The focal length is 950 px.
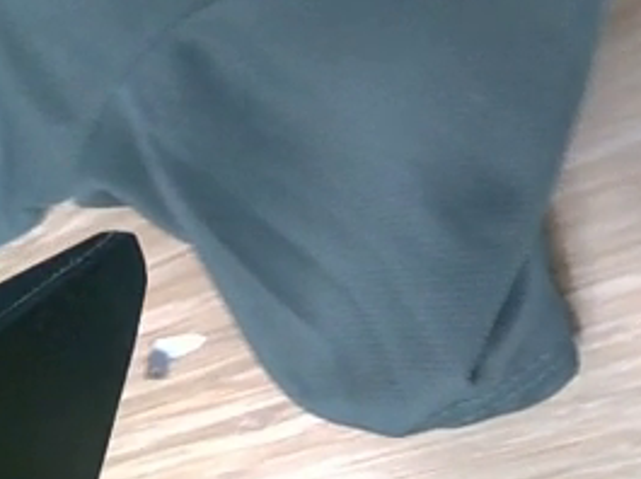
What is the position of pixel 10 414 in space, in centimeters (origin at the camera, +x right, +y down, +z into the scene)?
(-3.4, 1.9, 11.1)

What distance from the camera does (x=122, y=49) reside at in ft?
0.68

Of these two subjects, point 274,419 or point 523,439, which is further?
point 274,419

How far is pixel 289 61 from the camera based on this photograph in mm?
192

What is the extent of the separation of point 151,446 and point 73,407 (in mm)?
166

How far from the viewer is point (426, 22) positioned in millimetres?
179

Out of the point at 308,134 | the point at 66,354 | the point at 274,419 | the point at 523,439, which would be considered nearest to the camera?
the point at 66,354

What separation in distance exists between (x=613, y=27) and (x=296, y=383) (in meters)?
0.10

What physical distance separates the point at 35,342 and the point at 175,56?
0.10 m

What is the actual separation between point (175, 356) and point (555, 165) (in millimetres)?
124

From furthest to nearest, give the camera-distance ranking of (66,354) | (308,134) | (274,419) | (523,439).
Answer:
(274,419)
(523,439)
(308,134)
(66,354)

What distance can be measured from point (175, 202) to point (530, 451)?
11.0 centimetres

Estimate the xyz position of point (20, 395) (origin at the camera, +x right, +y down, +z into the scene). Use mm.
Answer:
(-33, 17, 113)

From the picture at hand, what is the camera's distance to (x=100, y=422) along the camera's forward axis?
0.458 ft

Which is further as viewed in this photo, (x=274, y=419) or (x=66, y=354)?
(x=274, y=419)

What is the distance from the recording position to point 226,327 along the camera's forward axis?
25.0cm

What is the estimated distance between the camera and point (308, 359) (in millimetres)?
211

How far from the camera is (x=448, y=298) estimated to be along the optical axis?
0.20 metres

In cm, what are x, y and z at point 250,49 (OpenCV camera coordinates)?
(-1.4, -3.9, 19.4)

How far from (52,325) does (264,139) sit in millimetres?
87

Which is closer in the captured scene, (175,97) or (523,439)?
(175,97)

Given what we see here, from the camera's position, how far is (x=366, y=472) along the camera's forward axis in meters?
0.27

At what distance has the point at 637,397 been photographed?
0.22 metres
